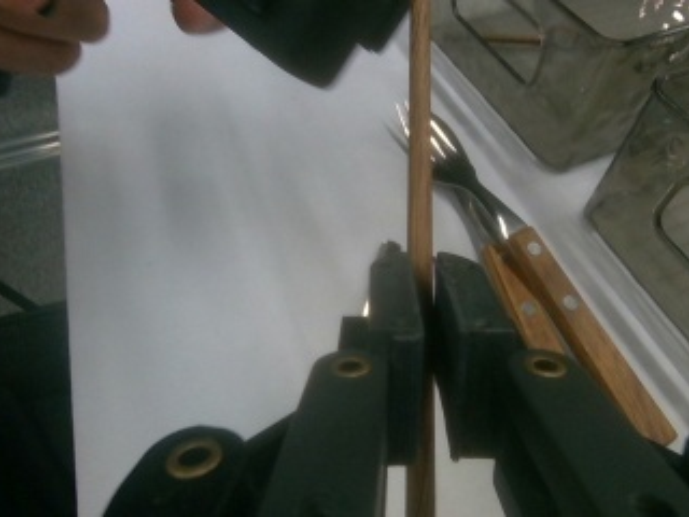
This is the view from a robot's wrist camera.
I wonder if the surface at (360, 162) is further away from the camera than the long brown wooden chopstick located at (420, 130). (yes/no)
Yes
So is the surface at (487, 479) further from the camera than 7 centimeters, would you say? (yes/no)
Yes
